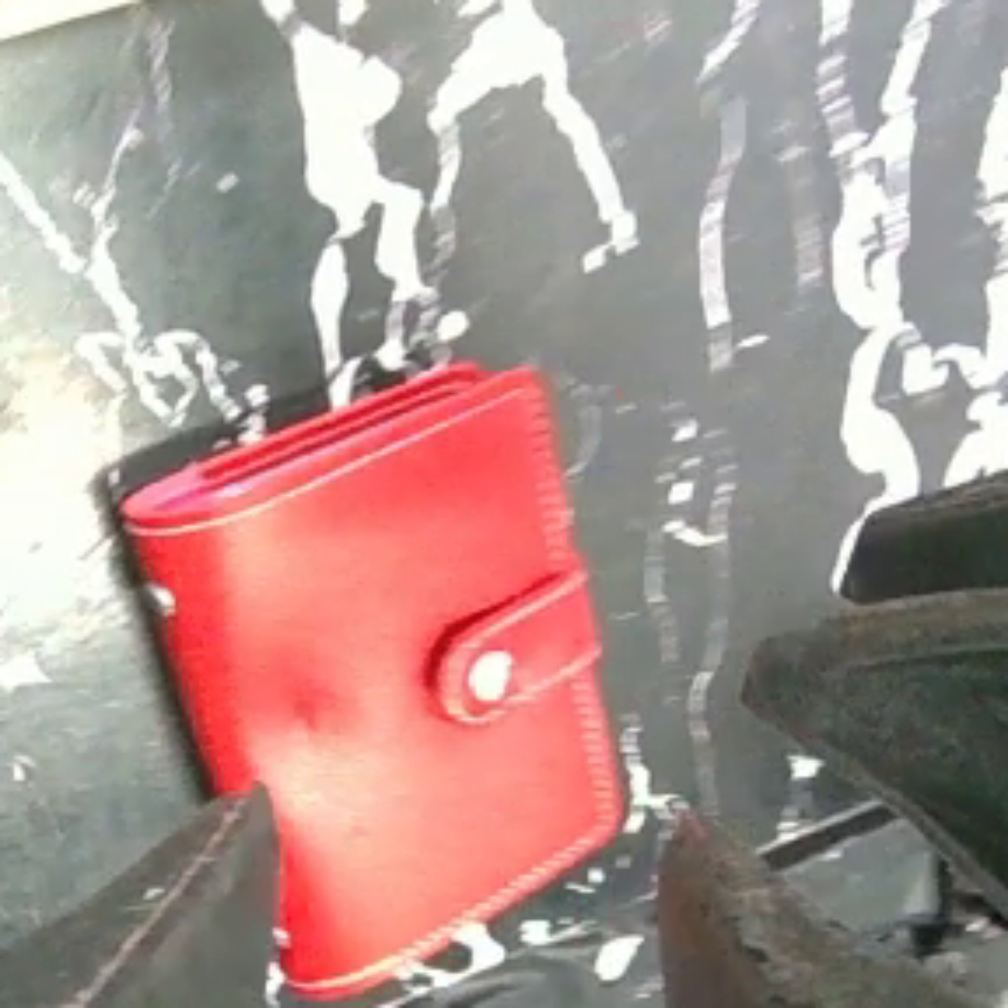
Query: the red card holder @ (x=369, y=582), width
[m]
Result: roughly 0.079m
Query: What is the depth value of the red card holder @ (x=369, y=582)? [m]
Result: roughly 0.236m
